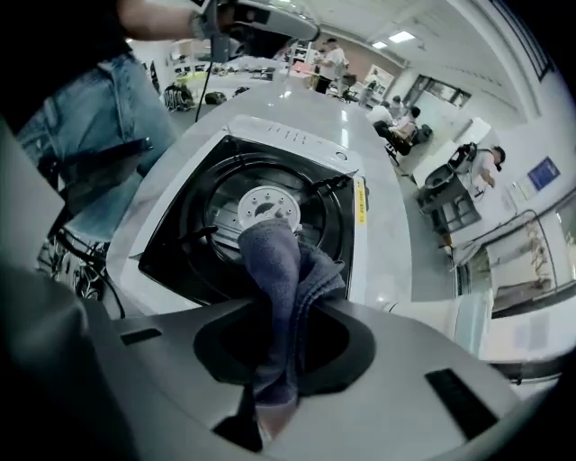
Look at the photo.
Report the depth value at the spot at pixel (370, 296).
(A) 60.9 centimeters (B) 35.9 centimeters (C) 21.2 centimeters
C
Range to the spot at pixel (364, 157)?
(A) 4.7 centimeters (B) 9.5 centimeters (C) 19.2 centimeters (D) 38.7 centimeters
D
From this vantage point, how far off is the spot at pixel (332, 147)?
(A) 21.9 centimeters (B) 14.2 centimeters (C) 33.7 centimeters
A
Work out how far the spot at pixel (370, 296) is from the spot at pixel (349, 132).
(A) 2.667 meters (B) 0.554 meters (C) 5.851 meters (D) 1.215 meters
B
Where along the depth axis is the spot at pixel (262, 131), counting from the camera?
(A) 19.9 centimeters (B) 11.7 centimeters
A
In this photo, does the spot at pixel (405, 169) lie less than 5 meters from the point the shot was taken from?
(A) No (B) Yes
B
